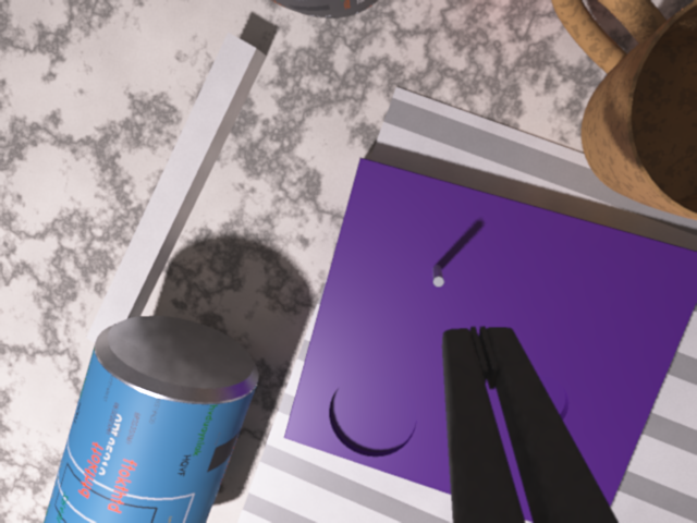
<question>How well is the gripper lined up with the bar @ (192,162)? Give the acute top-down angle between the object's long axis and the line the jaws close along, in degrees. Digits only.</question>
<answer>58</answer>
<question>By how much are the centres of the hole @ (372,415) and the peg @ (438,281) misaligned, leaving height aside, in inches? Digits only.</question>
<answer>3.2</answer>
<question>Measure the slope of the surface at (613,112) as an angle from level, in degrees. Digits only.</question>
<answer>88</answer>
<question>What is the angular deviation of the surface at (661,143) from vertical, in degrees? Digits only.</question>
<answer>90</answer>
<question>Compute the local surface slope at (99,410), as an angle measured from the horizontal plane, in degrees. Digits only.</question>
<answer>22</answer>
